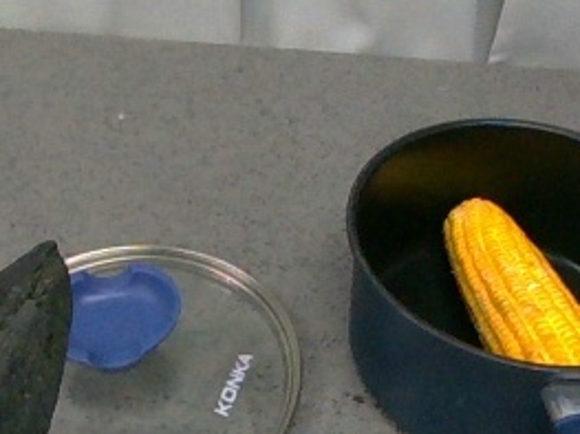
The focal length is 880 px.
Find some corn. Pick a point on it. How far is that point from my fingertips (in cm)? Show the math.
Where the fingertips would meet: pixel (439, 275), depth ≈ 10.2 cm
Corn: pixel (530, 320), depth ≈ 39.6 cm
Ahead = object depth - fingertip depth = 39.6 - 10.2 = 29.4 cm
Right of the fingertips ≈ 7.1 cm
Down from the fingertips ≈ 7.4 cm
Total distance = sqrt(ahead^2 + right^2 + down^2) = sqrt(29.4^2 + 7.1^2 + 7.4^2) = 31.1 cm
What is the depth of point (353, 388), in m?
0.434
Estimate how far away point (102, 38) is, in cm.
70.8
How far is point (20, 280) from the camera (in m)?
0.087
